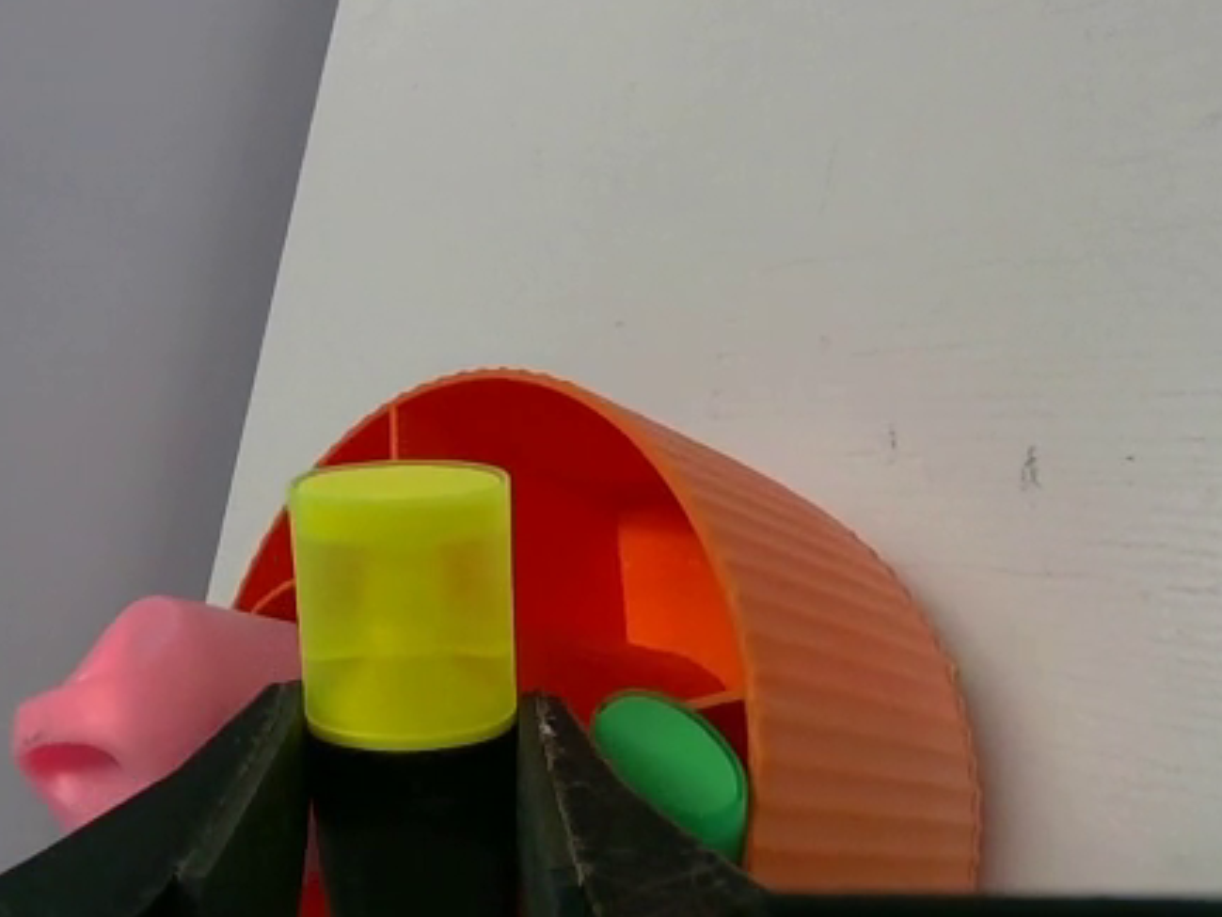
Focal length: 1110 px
Let me know the depth of the yellow cap near [404, 565]. Reply in plain English.
I'd say 128 millimeters.
Let me know the depth of the green cap near [667, 754]. Reply in plain English.
I'd say 153 millimeters.
How wide does the yellow cap near [404, 565] measure? Reply in plain English.
Just about 26 millimeters.
Distance between the green cap near [667, 754] and the yellow cap near [404, 565] please
Reply in plain English.
roughly 50 millimeters
